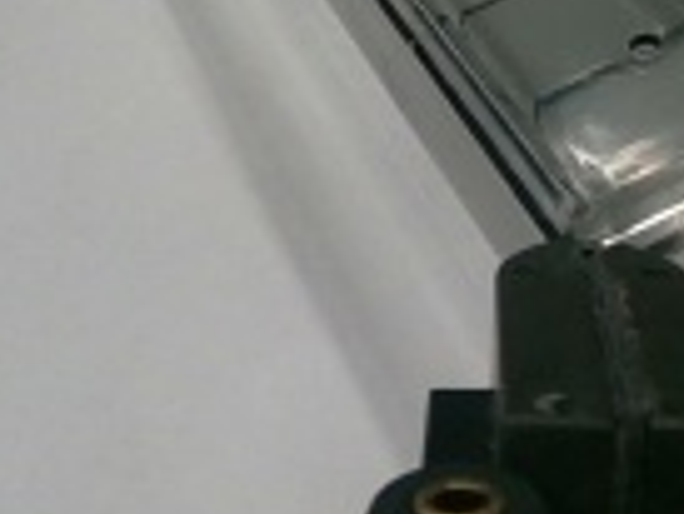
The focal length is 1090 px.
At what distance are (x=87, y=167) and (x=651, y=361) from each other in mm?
139

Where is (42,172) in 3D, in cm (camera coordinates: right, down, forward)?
(-5.2, -1.5, 19.9)

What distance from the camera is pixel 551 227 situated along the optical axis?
90 millimetres

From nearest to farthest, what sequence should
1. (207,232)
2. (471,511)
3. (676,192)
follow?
(471,511), (676,192), (207,232)

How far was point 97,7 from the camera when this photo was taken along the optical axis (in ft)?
0.731

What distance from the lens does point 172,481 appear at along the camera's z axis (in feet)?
0.511

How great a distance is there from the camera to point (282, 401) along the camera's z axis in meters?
0.159

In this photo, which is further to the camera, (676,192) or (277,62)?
(277,62)

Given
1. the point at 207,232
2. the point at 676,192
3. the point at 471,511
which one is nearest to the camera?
the point at 471,511

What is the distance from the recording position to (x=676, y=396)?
7.3 centimetres

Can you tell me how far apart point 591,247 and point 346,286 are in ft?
0.257

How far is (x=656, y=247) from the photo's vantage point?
9.6 centimetres

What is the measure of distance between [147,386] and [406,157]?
2.16 inches

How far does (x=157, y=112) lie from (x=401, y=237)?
0.057 m

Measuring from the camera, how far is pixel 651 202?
0.300 feet

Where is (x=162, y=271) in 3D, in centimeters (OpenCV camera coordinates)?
(-2.8, 0.2, 17.8)

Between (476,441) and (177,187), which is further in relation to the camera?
(177,187)

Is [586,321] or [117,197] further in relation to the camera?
[117,197]

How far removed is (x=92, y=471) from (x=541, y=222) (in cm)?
9.3

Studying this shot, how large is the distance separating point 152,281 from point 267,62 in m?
0.049

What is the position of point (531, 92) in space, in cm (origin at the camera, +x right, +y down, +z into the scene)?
(3.1, -2.7, 17.7)

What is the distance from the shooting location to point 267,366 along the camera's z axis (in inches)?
6.40

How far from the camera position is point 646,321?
0.081 meters
